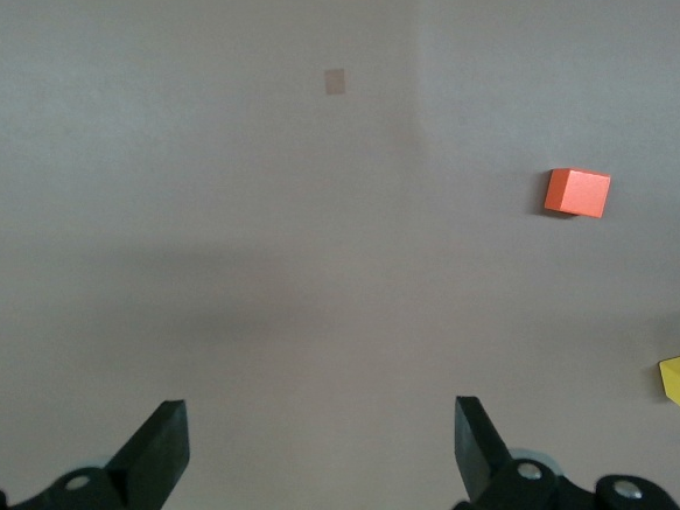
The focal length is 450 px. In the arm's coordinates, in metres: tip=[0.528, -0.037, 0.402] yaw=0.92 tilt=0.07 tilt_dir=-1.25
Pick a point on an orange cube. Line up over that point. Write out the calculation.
Orange cube: pixel (577, 191)
Where the gripper would land: (356, 237)
Gap right in the picture: about 0.250 m
Gap up in the picture: about 0.053 m
Picture right, in the arm's axes = (cos(yaw), sin(yaw)) = (cos(0.92), sin(0.92)) = (0.606, 0.796)
Picture up, in the arm's axes = (-sin(yaw), cos(yaw)) = (-0.796, 0.606)
Move = gap right * picture right + gap up * picture up = 0.250 * (0.606, 0.796) + 0.053 * (-0.796, 0.606) = (0.109, 0.231) m
Target = tip + move = (0.528, -0.037) + (0.109, 0.231) = (0.637, 0.194) m
Distance to move = sqrt(0.109^2 + 0.231^2) = 0.255 m
Lined up before moving (within 0.02 m)? 0.255 >= 0.02, so no
